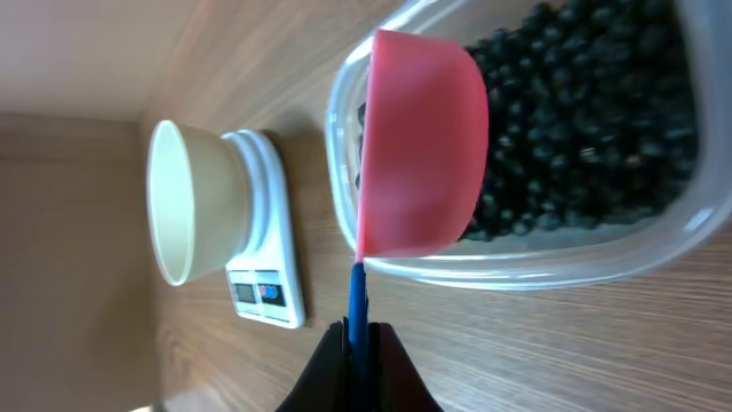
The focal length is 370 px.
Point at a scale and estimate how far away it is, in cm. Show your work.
Position in the image: (263, 268)
Opposite edges: (242, 131), (269, 322)
Span in pixels = sqrt((269 - 242)^2 + (322 - 131)^2) = 193 px
Actual span: about 20.9 cm
Depth = focal length * actual span / span in pixels = 370 * 20.9 / 193 = 40.1 cm
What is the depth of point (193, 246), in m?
0.322
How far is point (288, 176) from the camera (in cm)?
38.8
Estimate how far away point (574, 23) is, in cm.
13.9
